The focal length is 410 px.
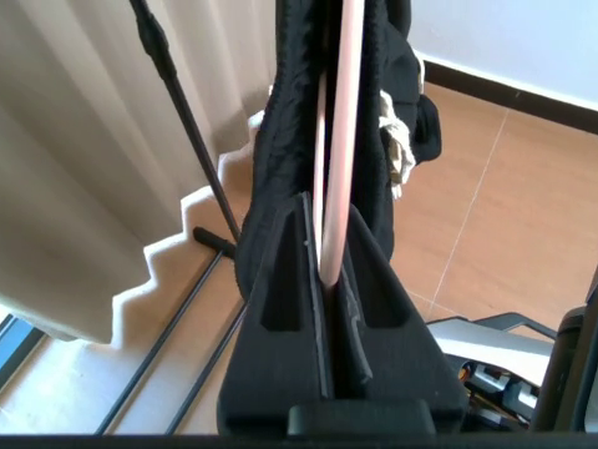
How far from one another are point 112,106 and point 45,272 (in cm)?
40.1

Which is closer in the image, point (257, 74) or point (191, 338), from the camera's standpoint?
point (191, 338)

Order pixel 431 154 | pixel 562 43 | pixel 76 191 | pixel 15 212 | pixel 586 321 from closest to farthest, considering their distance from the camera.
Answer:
pixel 586 321, pixel 15 212, pixel 76 191, pixel 431 154, pixel 562 43

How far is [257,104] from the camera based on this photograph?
4.761 ft

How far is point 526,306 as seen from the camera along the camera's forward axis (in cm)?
116.5

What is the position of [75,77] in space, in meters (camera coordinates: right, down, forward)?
(-0.418, -0.274, 0.748)

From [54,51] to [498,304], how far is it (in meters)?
1.221

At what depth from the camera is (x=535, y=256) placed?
1.235m

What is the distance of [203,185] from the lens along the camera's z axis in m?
1.354

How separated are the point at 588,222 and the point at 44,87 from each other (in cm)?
147.8

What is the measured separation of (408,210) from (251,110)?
0.643 meters

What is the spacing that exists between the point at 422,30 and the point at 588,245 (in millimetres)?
904

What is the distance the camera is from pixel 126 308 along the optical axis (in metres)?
1.231

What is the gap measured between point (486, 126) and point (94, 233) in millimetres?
1331

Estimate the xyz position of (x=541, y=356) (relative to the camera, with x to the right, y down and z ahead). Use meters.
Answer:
(0.510, 0.277, 0.871)

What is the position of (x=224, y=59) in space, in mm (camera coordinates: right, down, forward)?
(-205, -456, 1118)

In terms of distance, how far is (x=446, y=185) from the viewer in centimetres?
138.0

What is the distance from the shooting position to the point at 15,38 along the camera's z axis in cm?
63.7

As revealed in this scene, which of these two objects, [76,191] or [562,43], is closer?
[76,191]

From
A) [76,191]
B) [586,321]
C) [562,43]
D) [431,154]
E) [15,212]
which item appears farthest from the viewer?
[562,43]

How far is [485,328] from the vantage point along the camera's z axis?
0.915 m

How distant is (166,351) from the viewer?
3.837 ft

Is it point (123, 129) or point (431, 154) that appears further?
point (431, 154)
